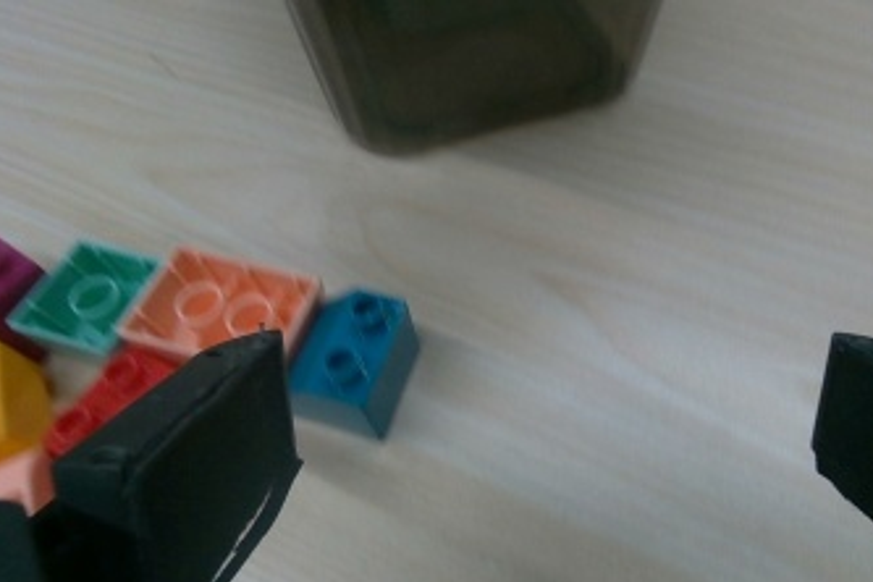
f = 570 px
1. Switching this landscape shot to portrait by rotating it 90 degrees to the right, is the orange brick at (221, 300) above or below the blue brick at (357, 357)?
[a] above [b] below
a
2. When the orange brick at (221, 300) is spotted after the blue brick at (357, 357) during a straight side-to-side glance across the photo, toward which side, right or left, is the glance moving?
[a] right [b] left
b
3. If this image were displayed mirrored, would the teal brick at (82, 294) show up on the left or right half?
[a] right [b] left
a
